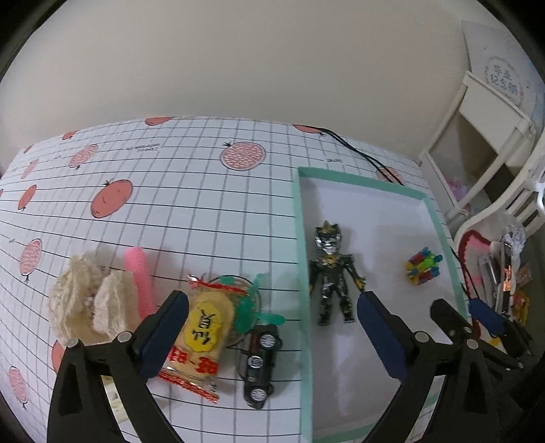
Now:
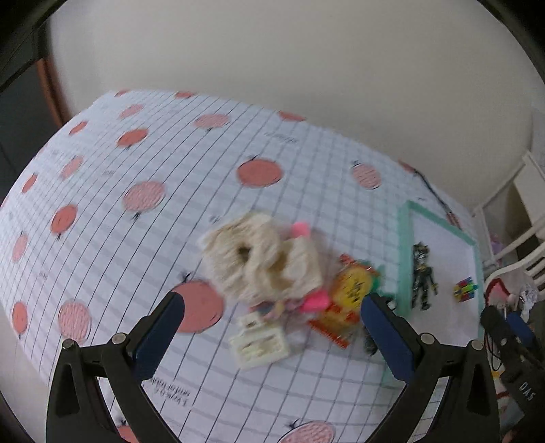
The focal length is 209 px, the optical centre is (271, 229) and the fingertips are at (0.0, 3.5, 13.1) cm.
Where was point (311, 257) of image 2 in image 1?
[114, 298]
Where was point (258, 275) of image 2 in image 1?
[63, 331]
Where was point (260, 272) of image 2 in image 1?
[63, 327]
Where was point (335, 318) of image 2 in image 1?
[183, 370]
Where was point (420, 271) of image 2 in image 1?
[327, 268]
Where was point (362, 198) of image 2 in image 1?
[231, 187]
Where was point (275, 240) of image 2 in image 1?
[73, 288]
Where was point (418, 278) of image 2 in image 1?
[327, 278]
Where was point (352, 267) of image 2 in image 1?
[202, 292]
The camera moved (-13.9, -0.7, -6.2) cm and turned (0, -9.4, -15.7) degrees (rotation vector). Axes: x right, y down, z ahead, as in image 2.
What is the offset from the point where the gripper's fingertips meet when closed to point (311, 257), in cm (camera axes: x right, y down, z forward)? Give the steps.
Match in image 1: (114, 298)
Lens distortion: too large to triangulate
Estimated depth: about 19.2 cm
Right of the camera = (x - centre x) * depth / focal length = (311 - 271) * 19.2 / 209 = 3.7 cm
Down from the camera = (y - centre y) * depth / focal length = (257 - 229) * 19.2 / 209 = 2.6 cm
From the fingertips = (right, down, depth) - fingertips = (3.7, 2.6, 19.2) - (0.0, 3.5, 13.1) = (3.7, -0.9, 6.1) cm
Would the fingertips close on that exact spot? no
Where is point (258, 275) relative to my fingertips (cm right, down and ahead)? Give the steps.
Match in image 1: (63, 331)
Lens distortion: too large to triangulate
Estimated depth: about 17.7 cm
Right of the camera = (x - centre x) * depth / focal length = (258 - 271) * 17.7 / 209 = -1.1 cm
Down from the camera = (y - centre y) * depth / focal length = (275 - 229) * 17.7 / 209 = 3.9 cm
From the fingertips = (right, down, depth) - fingertips = (-1.1, 3.9, 17.7) - (0.0, 3.5, 13.1) = (-1.1, 0.4, 4.6) cm
Would the fingertips close on that exact spot? no
